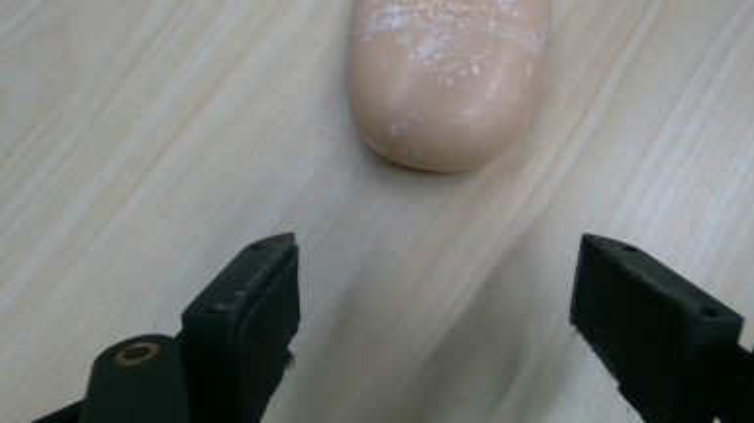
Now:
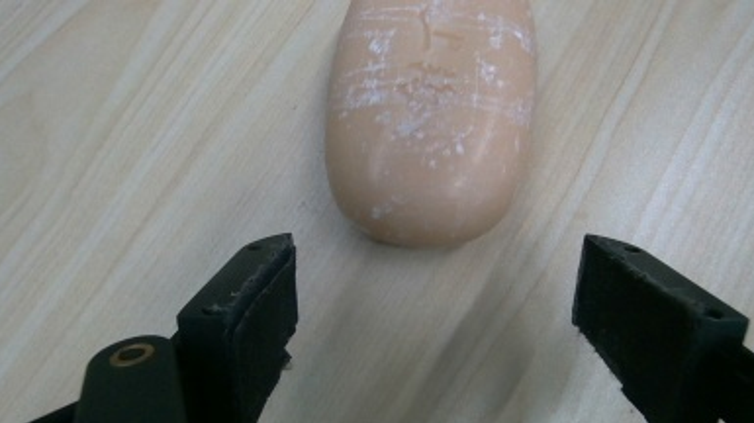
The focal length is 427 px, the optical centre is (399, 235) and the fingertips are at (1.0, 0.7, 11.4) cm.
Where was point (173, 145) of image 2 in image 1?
[198, 74]
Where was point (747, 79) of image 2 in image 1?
[752, 32]
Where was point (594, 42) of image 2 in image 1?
out of view
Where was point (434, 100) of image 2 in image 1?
[453, 25]
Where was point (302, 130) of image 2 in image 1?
[323, 64]
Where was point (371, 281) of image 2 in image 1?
[384, 202]
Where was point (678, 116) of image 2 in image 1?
[684, 64]
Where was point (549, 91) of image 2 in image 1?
[561, 37]
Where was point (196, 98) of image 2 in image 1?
[222, 32]
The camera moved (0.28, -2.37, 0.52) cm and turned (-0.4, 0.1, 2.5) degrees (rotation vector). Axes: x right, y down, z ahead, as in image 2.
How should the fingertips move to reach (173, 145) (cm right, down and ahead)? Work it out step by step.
Same point in image 1: (198, 74)
Lens distortion: small
Corrected for the turn = (198, 74) rotated by (0.4, -0.1, -2.5) degrees = (190, 79)
Shift in y = 79 - 145 = -66 px
Pixels from centre = 79 - 235 = -156 px
Depth = (focal length * move down - pixels from centre * move ahead) / shift = (427 * (-2.37) - (-156) * 0.52) / (-66) = (-1011.99 - (-81.12)) / (-66) = -930.87 / (-66) = 14.1 cm
Right of the camera = (x - centre x) * depth / focal length = (173 - 399) * 14.1 / 427 = -7.5 cm
Down from the camera = (y - centre y) * depth / focal length = (145 - 235) * 14.1 / 427 = -3.0 cm
From the fingertips = (right, down, depth) - fingertips = (-7.5, -3.0, 14.1) - (1.0, 0.7, 11.4) = (-8.5, -3.7, 2.7) cm
Between the fingers? no
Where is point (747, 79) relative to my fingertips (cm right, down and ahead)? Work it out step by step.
Same point in image 1: (752, 32)
Lens distortion: small
Corrected for the turn = (752, 32) rotated by (0.4, -0.1, -2.5) degrees = (743, 13)
Shift in y = 13 - 79 = -66 px
Pixels from centre = 13 - 235 = -222 px
Depth = (focal length * move down - pixels from centre * move ahead) / shift = (427 * (-2.37) - (-222) * 0.52) / (-66) = (-1011.99 - (-115.44)) / (-66) = -896.55 / (-66) = 13.6 cm
Right of the camera = (x - centre x) * depth / focal length = (747 - 399) * 13.6 / 427 = 11.1 cm
Down from the camera = (y - centre y) * depth / focal length = (79 - 235) * 13.6 / 427 = -5.0 cm
From the fingertips = (right, down, depth) - fingertips = (11.1, -5.0, 13.6) - (1.0, 0.7, 11.4) = (10.1, -5.7, 2.2) cm
Between the fingers? no
